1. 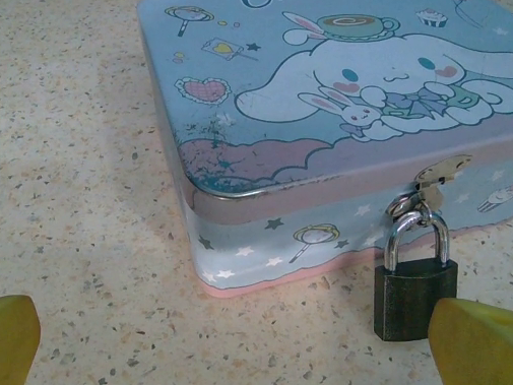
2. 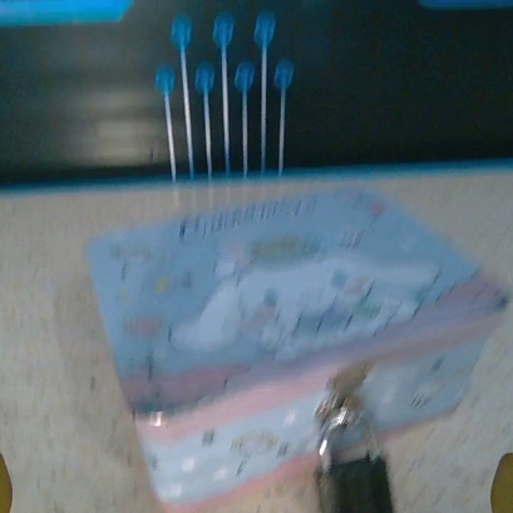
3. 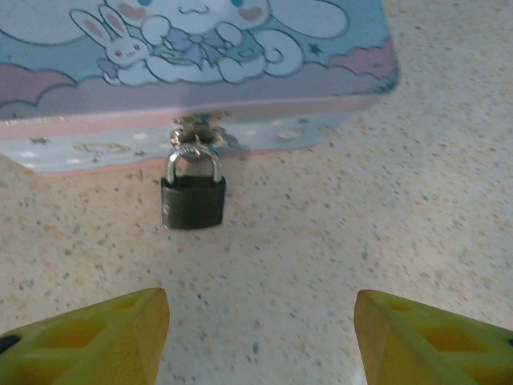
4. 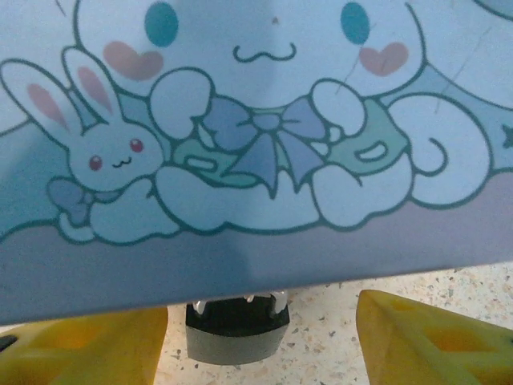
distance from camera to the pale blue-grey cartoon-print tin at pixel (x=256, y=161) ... 5 cm.
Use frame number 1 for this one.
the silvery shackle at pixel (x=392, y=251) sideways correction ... Right 6 cm.
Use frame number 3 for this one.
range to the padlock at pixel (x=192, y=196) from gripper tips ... 7 cm.
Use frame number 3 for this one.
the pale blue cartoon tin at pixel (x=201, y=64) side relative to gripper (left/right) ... Left.
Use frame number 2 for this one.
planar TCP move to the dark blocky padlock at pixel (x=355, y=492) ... Right 5 cm; down 9 cm.
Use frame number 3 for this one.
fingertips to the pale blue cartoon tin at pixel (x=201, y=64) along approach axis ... 5 cm.
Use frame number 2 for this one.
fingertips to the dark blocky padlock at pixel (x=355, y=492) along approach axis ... 8 cm.
